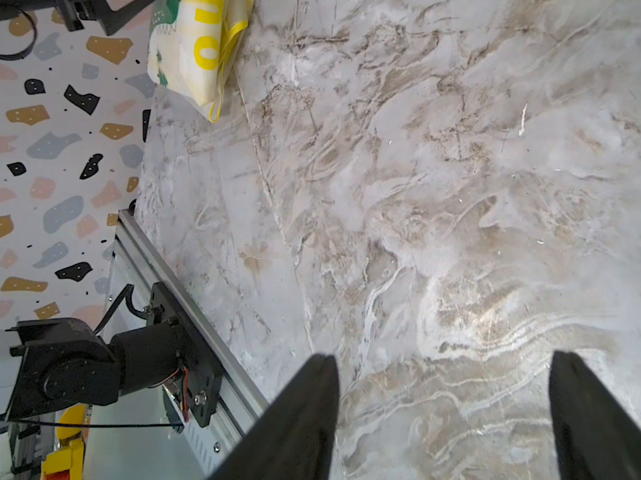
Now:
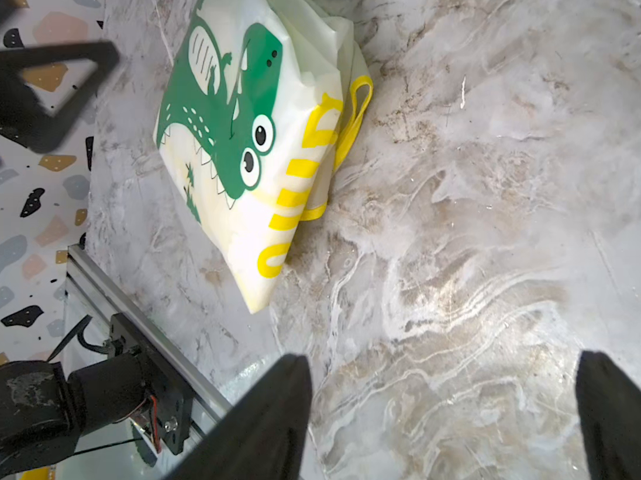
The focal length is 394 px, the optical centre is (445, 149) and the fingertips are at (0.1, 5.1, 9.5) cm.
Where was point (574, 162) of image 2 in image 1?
[638, 209]
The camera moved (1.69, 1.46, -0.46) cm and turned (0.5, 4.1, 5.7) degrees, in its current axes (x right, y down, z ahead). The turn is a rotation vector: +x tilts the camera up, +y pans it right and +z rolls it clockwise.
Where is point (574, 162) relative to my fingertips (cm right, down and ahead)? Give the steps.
Same point in image 1: (638, 209)
Lens distortion: small
Without the rotation = (638, 209) rotated by (-0.5, -4.1, -5.7) degrees = (609, 193)
Parallax in x = 609 - 574 = 35 px
Pixels from centre = 609 - 445 = 164 px
Depth = (focal length * move right - pixels from centre * move ahead) / parallax = (394 * 1.69 - 164 * (-0.46)) / 35 = (665.86 - (-75.44)) / 35 = 741.3 / 35 = 21.2 cm
Right of the camera = (x - centre x) * depth / focal length = (574 - 445) * 21.2 / 394 = 6.9 cm
Down from the camera = (y - centre y) * depth / focal length = (162 - 149) * 21.2 / 394 = 0.7 cm
Offset = (right, down, depth) - fingertips = (6.9, 0.7, 21.2) - (0.1, 5.1, 9.5) = (6.8, -4.4, 11.7) cm
Between the fingers? no
